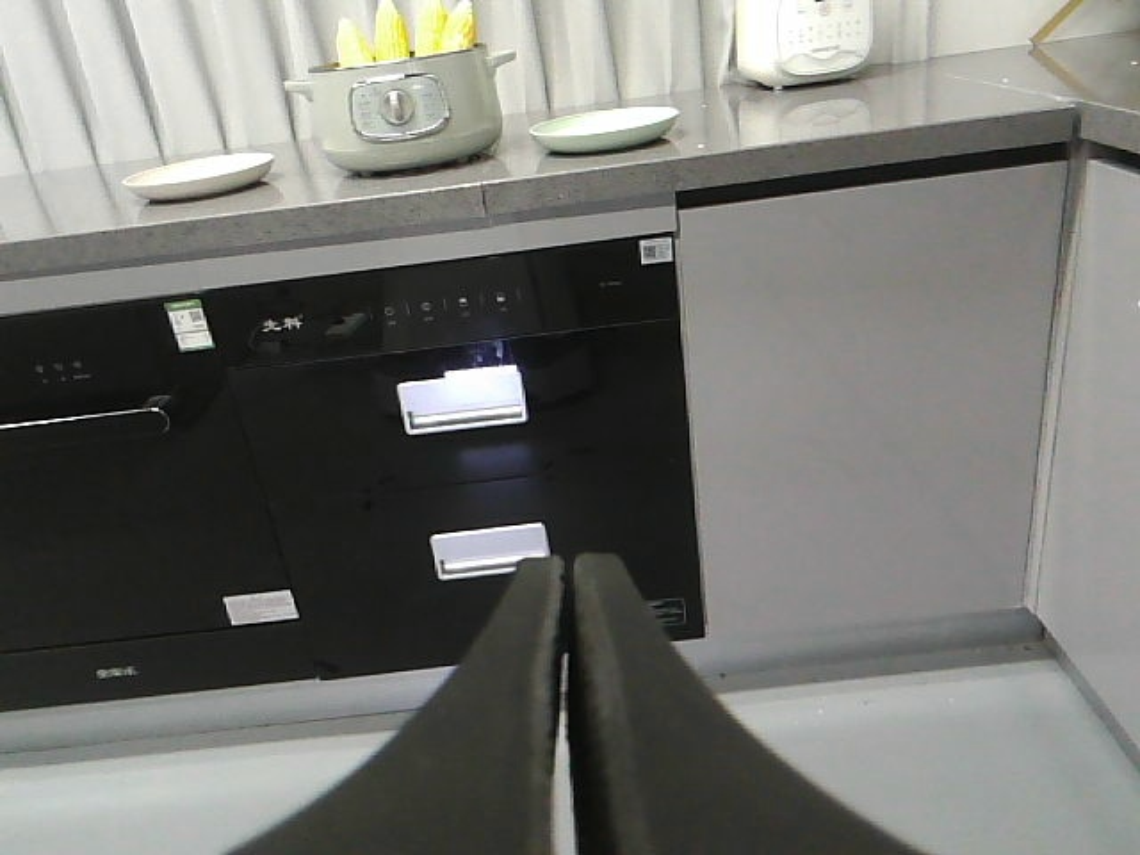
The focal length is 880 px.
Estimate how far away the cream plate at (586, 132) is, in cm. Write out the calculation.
True size ≈ 17.4 cm
Edge pixels: (536, 138), (674, 122)
Size in pixels = √((674 - 536)² + (138 - 122)²) = 139 px
Depth = focal length × true size / size in pixels = 880 × 17.4 / 139 = 110.2 cm
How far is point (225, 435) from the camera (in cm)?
118.2
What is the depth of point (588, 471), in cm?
121.8
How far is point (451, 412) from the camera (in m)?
1.176
